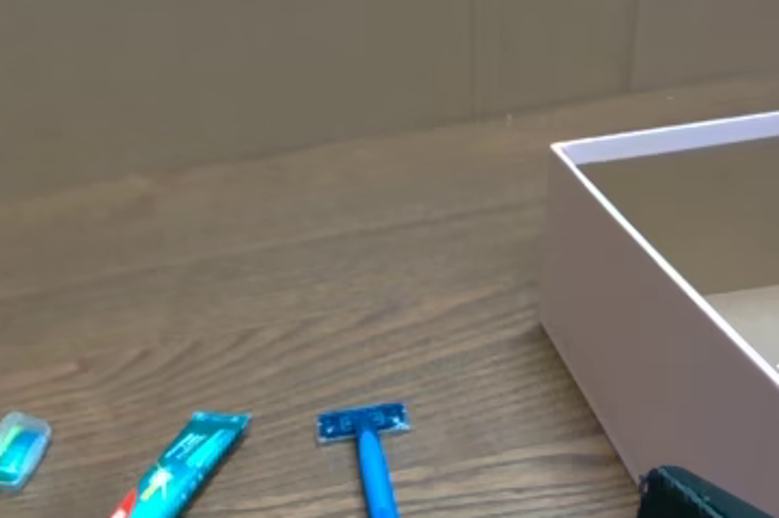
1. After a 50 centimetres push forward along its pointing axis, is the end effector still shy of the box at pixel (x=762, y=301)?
no
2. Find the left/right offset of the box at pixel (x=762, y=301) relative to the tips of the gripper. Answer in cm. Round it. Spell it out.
right by twenty-four centimetres
